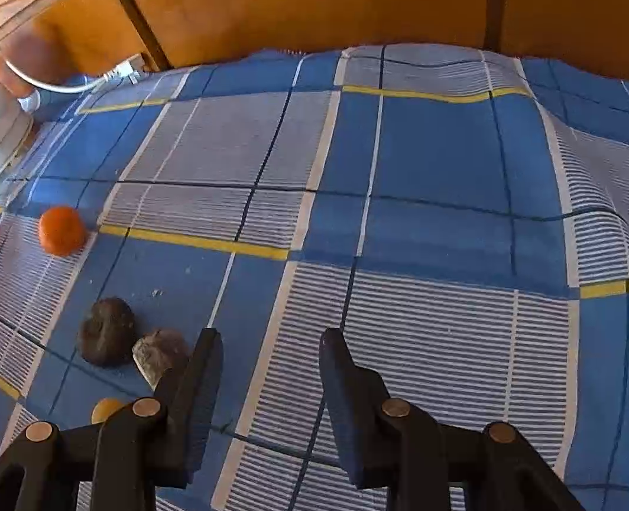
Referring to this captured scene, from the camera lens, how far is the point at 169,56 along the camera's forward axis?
0.370m

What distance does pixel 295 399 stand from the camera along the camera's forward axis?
175mm

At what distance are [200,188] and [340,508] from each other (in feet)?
0.741

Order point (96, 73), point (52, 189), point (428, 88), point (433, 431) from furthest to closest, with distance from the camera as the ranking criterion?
1. point (96, 73)
2. point (52, 189)
3. point (428, 88)
4. point (433, 431)

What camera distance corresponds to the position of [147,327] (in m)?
0.208

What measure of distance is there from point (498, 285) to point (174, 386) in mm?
171

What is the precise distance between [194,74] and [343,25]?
0.164m

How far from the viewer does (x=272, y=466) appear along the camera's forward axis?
0.158m

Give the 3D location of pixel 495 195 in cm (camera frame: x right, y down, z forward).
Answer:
(11.6, -3.7, 21.0)

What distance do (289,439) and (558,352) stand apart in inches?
5.84

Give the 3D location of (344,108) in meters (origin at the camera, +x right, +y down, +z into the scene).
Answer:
(0.026, -0.113, 0.267)

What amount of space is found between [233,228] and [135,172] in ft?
0.402

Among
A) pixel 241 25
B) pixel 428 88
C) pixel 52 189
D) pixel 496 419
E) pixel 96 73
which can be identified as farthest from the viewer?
pixel 96 73

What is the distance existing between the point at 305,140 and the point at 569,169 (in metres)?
0.188

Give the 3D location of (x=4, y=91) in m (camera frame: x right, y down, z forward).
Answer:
(-0.381, -0.206, 0.295)

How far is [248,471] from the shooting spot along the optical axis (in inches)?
6.23

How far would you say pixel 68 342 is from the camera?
209 mm

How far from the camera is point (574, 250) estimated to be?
17.6cm

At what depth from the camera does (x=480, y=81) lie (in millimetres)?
252

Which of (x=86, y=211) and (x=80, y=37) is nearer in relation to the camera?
(x=86, y=211)

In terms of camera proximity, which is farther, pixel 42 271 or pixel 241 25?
pixel 241 25

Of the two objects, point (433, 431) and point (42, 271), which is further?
point (42, 271)

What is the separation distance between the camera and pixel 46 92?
1.378 ft
